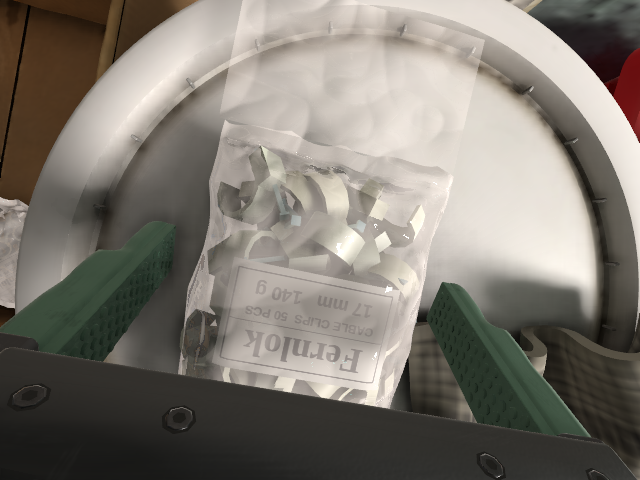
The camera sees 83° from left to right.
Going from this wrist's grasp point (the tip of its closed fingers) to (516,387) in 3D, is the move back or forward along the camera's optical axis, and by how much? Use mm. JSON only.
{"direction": "back", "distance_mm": 51}

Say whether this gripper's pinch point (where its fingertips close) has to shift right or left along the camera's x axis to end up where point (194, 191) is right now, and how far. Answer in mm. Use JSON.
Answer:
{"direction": "left", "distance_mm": 52}

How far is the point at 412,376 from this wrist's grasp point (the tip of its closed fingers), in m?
0.075

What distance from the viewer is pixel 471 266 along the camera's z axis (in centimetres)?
18.1

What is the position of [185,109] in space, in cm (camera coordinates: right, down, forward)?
(-6.0, -5.8, 16.2)

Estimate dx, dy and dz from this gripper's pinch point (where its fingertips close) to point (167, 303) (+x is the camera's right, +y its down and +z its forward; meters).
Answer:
(-0.066, 0.015, 0.014)

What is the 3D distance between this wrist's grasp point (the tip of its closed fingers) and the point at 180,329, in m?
0.068

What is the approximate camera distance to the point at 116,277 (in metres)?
0.102

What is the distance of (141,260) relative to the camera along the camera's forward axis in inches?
4.44

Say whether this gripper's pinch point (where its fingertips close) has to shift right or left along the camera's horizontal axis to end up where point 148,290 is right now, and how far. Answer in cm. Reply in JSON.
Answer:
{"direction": "left", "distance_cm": 5.4}

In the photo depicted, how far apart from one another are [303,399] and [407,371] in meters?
0.133

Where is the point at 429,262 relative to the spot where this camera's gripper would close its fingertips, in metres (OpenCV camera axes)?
(0.058, -0.003, 0.026)

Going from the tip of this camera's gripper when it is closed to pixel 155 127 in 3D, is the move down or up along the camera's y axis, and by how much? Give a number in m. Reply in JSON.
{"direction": "up", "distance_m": 0.065}

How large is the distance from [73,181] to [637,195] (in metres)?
0.254

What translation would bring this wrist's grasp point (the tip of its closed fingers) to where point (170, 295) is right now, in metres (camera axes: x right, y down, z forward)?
(-0.064, 0.011, 0.014)

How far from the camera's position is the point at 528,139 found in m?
0.179

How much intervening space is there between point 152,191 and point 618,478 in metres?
0.173

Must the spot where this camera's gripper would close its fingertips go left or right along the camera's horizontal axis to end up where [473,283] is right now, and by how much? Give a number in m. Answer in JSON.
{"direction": "right", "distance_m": 0.081}

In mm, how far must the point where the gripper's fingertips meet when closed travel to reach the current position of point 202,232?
54

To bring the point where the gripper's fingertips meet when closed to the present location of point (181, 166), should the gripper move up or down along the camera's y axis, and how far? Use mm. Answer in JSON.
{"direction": "up", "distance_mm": 48}
